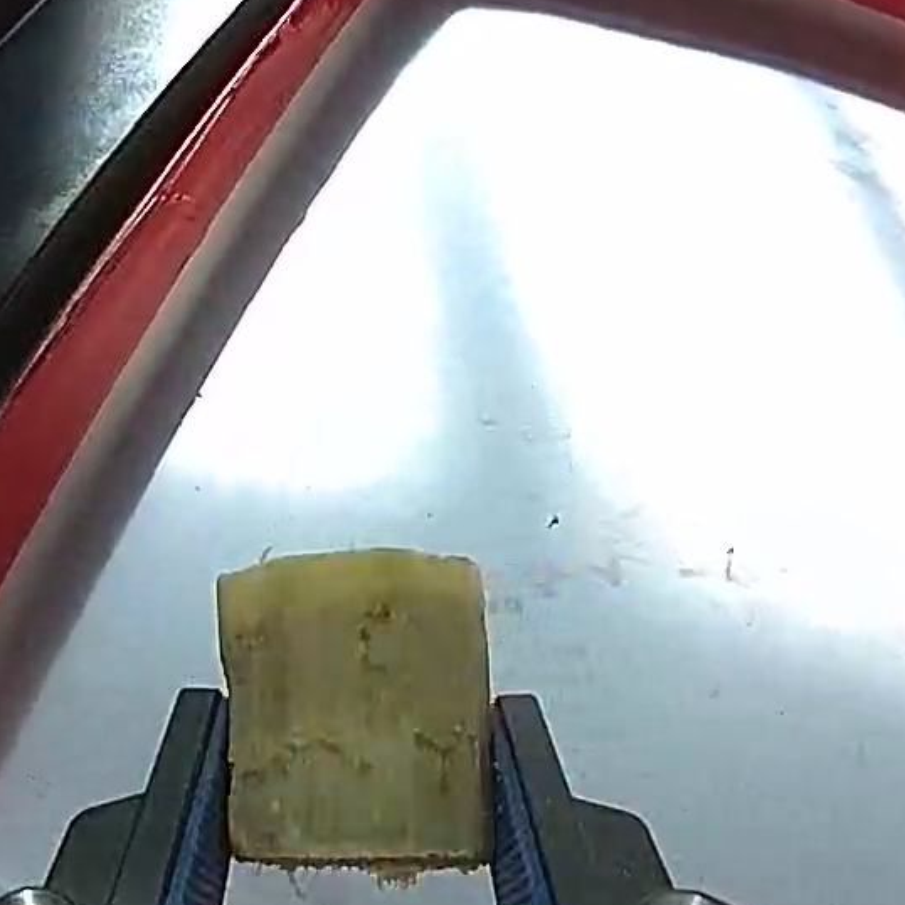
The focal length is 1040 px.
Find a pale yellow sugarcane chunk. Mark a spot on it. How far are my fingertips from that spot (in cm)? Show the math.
Where the fingertips would meet: at (357, 724), depth ≈ 13.1 cm
Pale yellow sugarcane chunk: at (355, 663), depth ≈ 10.9 cm
Ahead = object depth - fingertip depth = 10.9 - 13.1 = -2.2 cm
Right of the fingertips ≈ 0.0 cm
Down from the fingertips ≈ -1.2 cm
Distance = sqrt(ahead^2 + right^2 + down^2) = sqrt((-2.2)^2 + 0.0^2 + (-1.2)^2) = 2.5 cm
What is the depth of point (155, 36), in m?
0.26
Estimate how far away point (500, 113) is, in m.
0.25
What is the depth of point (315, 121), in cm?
24.2
